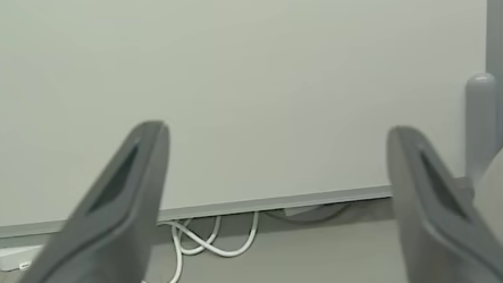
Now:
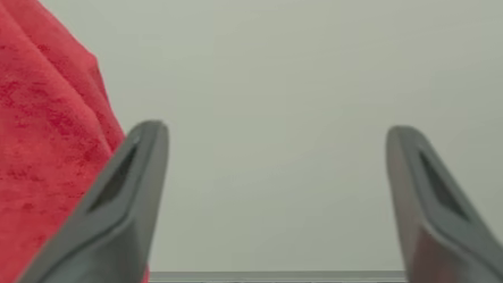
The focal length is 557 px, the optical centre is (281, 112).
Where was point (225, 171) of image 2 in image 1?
[158, 111]
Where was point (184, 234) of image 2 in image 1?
hidden
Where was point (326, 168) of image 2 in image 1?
[256, 100]
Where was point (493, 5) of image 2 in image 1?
out of view
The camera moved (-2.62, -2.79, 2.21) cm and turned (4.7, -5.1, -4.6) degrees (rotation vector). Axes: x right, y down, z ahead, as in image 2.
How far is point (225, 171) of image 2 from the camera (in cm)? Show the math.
Same point in image 1: (158, 111)
Lens distortion: small
With the camera's turn undone = (158, 111) rotated by (-4.7, 5.1, 4.6) degrees = (208, 149)
Parallax in y = 149 - 171 = -22 px
Pixels from centre = 149 - 112 = 37 px
Depth = (focal length · move down - pixels from centre · move ahead) / parallax = (557 · (-2.79) - 37 · 2.21) / (-22) = (-1554.03 - 81.77) / (-22) = -1635.8 / (-22) = 74.4 cm
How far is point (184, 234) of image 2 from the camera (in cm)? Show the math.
Same point in image 1: hidden, so can't triangulate
Depth ≈ 80.1 cm
